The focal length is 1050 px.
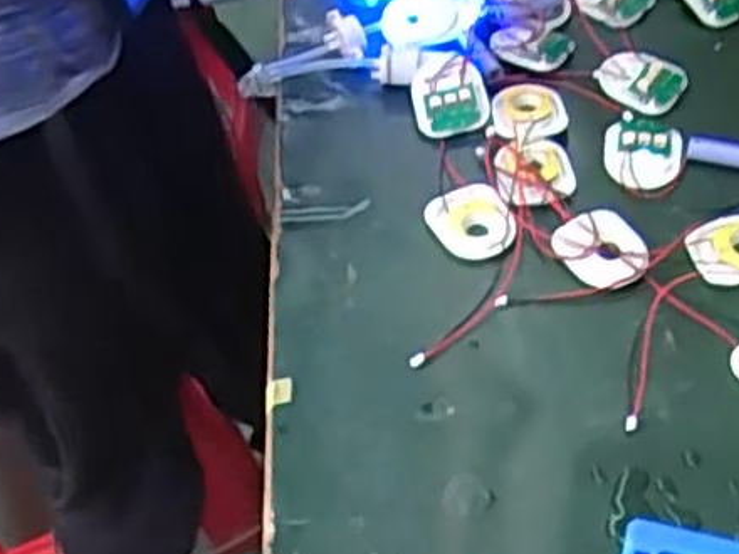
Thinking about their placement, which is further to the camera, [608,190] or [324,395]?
[608,190]

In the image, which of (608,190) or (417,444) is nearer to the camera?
(417,444)

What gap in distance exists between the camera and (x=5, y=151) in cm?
60.8

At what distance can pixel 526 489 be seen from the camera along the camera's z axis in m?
0.56

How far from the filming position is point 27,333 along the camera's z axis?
0.71 meters

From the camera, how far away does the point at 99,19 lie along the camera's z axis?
68.2 centimetres

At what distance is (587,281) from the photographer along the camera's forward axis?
2.073ft

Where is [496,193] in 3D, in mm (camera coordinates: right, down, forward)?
(82, -54, 680)

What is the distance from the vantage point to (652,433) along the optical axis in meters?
0.57

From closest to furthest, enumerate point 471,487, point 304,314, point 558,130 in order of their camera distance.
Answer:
point 471,487
point 304,314
point 558,130

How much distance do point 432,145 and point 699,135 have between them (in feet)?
0.59

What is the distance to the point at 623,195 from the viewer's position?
68.0cm

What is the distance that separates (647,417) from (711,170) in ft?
0.64

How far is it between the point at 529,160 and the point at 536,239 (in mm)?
68

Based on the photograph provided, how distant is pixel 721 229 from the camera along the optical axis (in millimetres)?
642

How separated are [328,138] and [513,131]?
0.431 feet

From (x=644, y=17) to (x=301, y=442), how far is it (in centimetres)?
42.3

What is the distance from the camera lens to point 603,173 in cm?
68.8

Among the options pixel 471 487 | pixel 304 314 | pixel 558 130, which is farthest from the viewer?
pixel 558 130

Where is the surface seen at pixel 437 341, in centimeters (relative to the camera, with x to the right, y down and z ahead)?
(4.0, 3.8, 61.7)

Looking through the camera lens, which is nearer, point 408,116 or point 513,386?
point 513,386

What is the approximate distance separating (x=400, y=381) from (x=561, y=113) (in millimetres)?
240

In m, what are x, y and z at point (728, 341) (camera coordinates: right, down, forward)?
(0.207, 0.037, 0.595)
